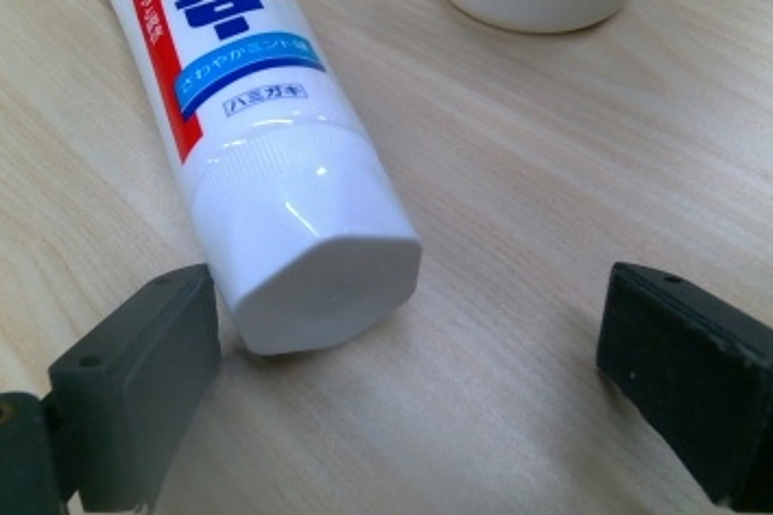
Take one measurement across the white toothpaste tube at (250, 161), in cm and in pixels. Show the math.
Physical span ~ 3.5 cm
Opposite edges: (182, 190), (355, 118)
Span in the image = sqrt((355 - 182)**2 + (190 - 118)**2) = 187 px
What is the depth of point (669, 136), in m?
0.133
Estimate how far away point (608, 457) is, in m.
0.094
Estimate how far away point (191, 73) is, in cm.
9.5
